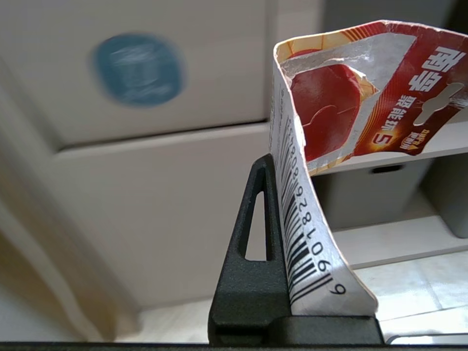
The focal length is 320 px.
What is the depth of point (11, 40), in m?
0.318
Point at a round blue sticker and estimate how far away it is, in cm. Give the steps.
Position in the image: (136, 59)
Opposite edges: (100, 78), (179, 60)
Span in pixels = sqrt((179 - 100)^2 + (78 - 60)^2) = 81 px
True span ≈ 9.3 cm
Depth = focal length * true span / span in pixels = 320 * 9.3 / 81 = 36.7 cm
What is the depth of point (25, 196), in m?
0.429
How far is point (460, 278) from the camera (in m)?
0.871
